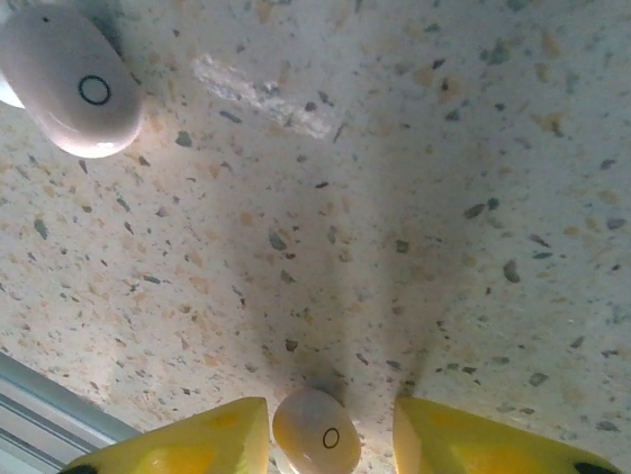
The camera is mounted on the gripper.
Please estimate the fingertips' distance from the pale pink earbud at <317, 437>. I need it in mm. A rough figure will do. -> 8 mm
